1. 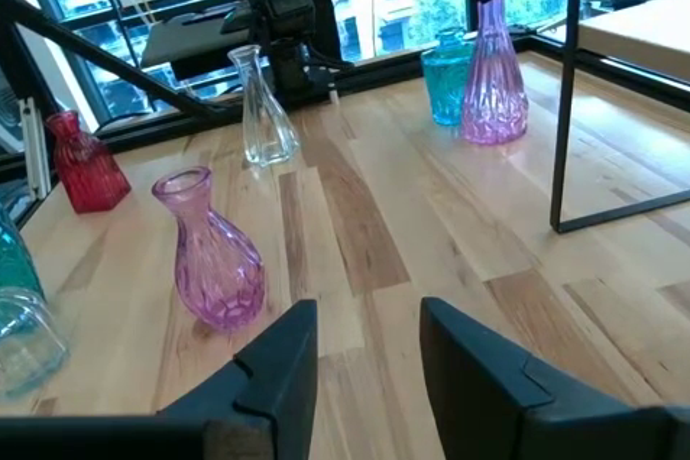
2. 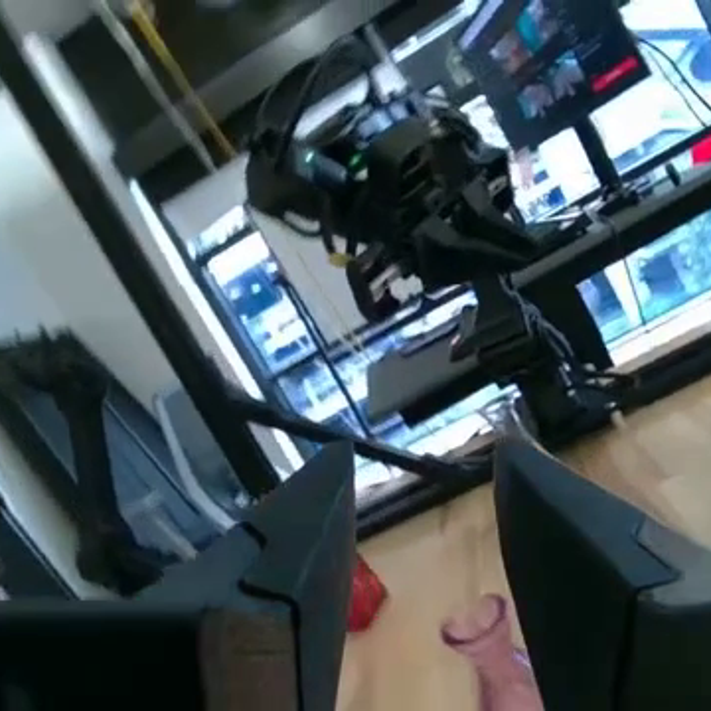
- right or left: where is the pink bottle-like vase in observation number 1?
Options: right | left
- left
